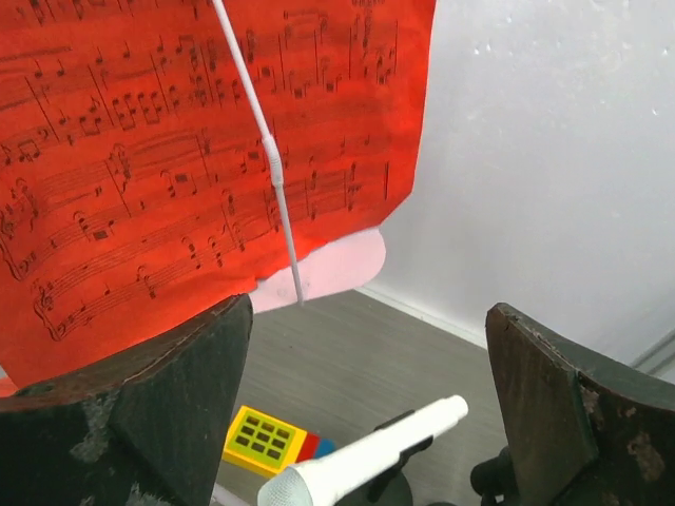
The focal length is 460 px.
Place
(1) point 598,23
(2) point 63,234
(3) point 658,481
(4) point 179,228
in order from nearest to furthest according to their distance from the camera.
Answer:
(3) point 658,481 < (2) point 63,234 < (4) point 179,228 < (1) point 598,23

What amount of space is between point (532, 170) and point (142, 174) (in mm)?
541

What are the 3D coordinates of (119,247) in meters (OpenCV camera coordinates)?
(-0.086, -0.002, 0.187)

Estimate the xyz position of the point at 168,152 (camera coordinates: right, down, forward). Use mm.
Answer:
(-64, -38, 179)

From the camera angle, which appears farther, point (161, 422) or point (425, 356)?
point (425, 356)

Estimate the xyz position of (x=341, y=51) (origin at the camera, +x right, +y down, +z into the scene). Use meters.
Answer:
(0.002, -0.081, 0.184)

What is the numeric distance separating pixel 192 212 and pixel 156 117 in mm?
43

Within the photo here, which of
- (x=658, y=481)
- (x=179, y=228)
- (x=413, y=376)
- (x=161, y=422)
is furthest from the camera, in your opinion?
(x=413, y=376)

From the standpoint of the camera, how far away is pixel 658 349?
68.0cm

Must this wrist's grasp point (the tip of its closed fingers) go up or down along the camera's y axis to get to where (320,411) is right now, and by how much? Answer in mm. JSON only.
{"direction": "down", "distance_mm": 218}

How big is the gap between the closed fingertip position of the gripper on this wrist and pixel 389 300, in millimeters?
703

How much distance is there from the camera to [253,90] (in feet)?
0.540

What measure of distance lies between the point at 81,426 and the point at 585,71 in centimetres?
58.7

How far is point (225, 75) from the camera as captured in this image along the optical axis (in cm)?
17.2

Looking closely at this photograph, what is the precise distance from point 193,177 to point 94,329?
2.94 inches

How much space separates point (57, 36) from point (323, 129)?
0.100 metres

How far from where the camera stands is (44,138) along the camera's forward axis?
15.6 centimetres

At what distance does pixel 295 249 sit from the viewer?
247 millimetres

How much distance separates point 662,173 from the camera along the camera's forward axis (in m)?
0.527

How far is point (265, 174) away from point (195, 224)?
37 millimetres

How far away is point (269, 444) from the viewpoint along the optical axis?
0.603 metres

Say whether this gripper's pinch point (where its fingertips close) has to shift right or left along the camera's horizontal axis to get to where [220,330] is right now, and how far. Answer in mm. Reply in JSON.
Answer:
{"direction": "left", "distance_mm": 40}

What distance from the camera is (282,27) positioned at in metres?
0.169

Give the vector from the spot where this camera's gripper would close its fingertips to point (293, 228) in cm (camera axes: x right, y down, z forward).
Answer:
(-3.1, -3.0, 8.9)

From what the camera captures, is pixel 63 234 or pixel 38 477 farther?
pixel 63 234

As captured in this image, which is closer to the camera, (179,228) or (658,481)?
(658,481)

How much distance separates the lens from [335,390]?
703 mm
